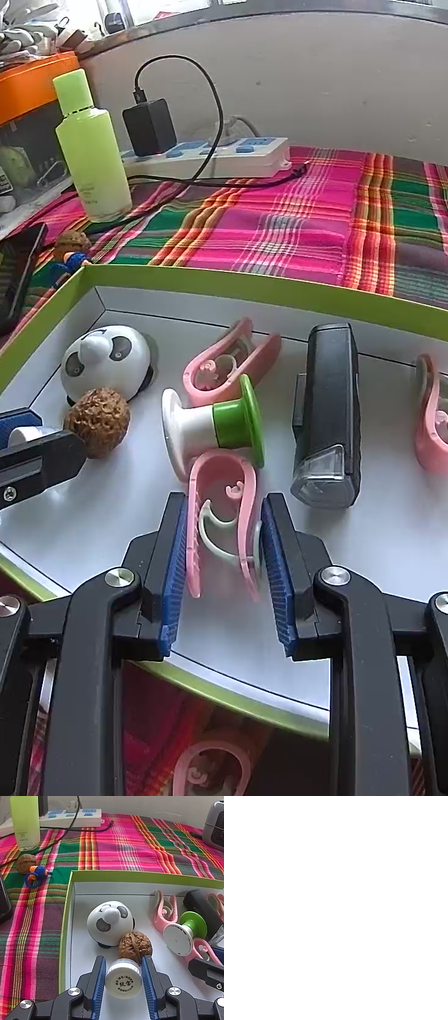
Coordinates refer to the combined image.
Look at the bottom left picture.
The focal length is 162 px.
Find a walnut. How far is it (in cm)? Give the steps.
Position in the image: (134, 944)
Edges: (120, 940), (152, 953)
Span in pixels = sqrt((152 - 120)**2 + (953 - 940)**2) = 35 px
Actual span ~ 2.9 cm
Depth = focal length * actual span / span in pixels = 162 * 2.9 / 35 = 13.4 cm
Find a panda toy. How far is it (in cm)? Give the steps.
Position in the image: (109, 922)
Edges: (93, 939), (126, 906)
Span in pixels = sqrt((126 - 93)**2 + (939 - 906)**2) = 47 px
Actual span ~ 4.4 cm
Depth = focal length * actual span / span in pixels = 162 * 4.4 / 47 = 15.2 cm
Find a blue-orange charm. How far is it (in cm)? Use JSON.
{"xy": [36, 873], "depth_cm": 17.0}
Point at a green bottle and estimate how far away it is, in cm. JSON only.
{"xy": [24, 810], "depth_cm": 17.5}
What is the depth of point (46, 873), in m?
0.18
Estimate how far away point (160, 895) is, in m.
0.17
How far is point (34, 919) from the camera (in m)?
0.15
